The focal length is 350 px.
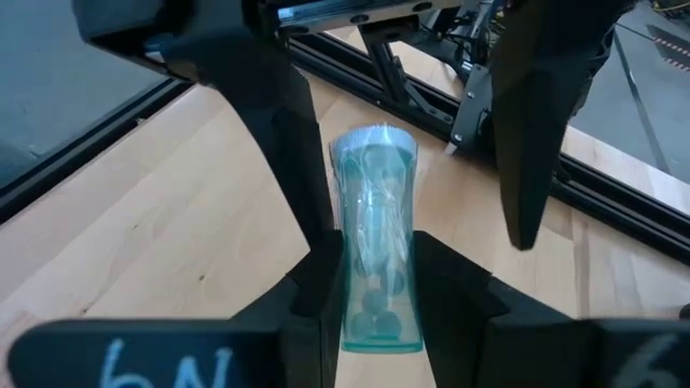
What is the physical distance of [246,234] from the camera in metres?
0.306

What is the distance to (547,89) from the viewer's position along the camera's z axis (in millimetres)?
95

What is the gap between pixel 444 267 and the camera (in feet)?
0.265

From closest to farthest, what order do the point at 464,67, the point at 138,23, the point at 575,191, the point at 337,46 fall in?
the point at 138,23, the point at 575,191, the point at 337,46, the point at 464,67

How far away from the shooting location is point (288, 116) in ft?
0.361

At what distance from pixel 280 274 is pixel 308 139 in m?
0.194

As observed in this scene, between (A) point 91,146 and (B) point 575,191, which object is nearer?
(A) point 91,146

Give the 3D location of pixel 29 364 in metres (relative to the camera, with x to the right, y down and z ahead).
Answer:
(-0.032, 0.018, 0.035)

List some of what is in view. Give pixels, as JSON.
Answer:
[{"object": "clear bottle", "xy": [374, 231]}]

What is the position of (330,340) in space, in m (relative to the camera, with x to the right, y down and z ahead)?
(-0.003, 0.031, 0.073)

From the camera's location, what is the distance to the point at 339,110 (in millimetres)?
443

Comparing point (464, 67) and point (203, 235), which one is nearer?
point (203, 235)

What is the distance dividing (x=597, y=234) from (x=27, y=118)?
59.75 inches

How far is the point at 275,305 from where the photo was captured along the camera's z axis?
0.063 m

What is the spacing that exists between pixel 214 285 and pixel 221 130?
17.2 cm

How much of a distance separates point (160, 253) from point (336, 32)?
411 mm

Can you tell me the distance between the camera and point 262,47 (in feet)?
0.334

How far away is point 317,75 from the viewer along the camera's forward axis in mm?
474
